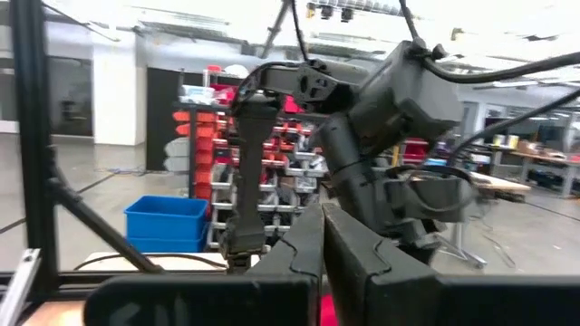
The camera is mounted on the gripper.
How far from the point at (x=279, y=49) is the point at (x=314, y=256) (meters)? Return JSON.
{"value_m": 5.30}
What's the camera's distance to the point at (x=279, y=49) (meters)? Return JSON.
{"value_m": 4.98}
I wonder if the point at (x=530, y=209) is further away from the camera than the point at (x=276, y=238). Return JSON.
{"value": true}
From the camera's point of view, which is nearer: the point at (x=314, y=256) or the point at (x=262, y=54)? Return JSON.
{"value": "point at (x=314, y=256)"}
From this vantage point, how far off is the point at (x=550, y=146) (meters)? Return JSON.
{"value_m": 4.99}
